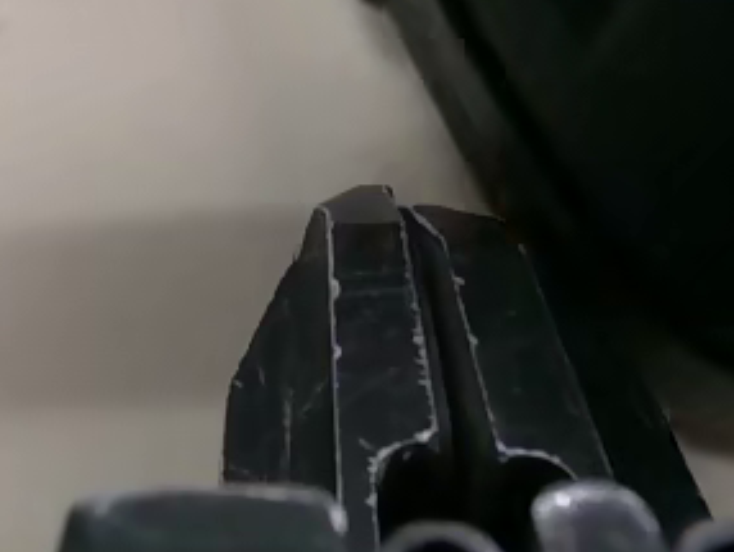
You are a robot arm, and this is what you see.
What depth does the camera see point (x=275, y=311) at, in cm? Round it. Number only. 8
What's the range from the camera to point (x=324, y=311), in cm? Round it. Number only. 7
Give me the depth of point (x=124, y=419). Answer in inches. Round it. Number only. 4
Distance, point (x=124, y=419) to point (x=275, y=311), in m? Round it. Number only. 0.02
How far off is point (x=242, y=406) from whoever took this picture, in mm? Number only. 71
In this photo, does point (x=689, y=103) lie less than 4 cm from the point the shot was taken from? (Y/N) N
